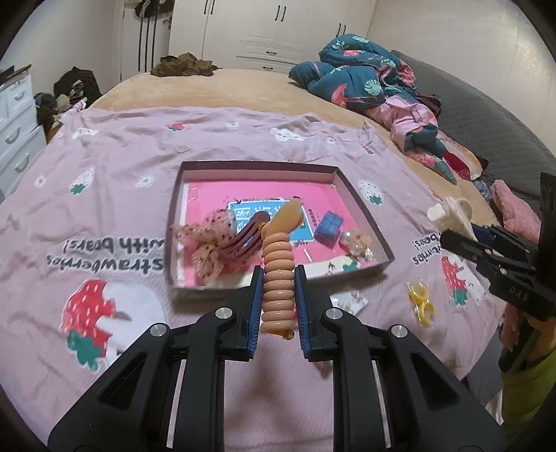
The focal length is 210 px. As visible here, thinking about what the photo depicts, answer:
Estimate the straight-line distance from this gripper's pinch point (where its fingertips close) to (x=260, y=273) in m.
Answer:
0.023

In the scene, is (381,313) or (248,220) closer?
(381,313)

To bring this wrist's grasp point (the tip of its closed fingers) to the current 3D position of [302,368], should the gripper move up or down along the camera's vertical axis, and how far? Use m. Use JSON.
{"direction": "down", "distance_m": 0.123}

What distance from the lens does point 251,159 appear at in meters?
0.409

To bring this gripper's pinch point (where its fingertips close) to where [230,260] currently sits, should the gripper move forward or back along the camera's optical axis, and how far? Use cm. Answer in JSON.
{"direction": "forward", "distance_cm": 11.0}

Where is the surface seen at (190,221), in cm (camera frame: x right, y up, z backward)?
(-12.7, 0.0, -29.6)

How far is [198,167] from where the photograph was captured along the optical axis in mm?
343

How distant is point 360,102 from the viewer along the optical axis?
0.944 metres

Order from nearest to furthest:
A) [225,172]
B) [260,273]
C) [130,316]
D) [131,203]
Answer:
[260,273] → [130,316] → [131,203] → [225,172]

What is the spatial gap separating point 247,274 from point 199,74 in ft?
4.308

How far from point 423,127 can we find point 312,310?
0.942 metres

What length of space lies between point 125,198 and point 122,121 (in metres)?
0.344

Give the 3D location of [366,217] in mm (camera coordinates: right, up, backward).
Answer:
(153, 7, -345)

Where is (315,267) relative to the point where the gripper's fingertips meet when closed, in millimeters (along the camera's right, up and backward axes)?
(52, -28, -157)

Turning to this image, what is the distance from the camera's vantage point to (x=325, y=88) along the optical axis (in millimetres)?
1008

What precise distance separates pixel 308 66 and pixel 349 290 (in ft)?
4.356

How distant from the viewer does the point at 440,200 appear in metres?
0.479

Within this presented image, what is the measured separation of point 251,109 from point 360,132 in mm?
403

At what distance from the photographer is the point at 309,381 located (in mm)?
181

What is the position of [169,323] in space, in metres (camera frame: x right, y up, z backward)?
(-0.119, -0.112, -0.193)

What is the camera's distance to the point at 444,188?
0.640m

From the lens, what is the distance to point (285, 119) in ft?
1.864

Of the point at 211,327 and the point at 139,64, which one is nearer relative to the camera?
the point at 211,327

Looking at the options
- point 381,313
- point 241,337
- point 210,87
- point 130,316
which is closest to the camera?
point 241,337

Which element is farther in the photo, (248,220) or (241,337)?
(248,220)

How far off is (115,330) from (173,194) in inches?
7.79

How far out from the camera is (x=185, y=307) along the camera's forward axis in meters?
0.212
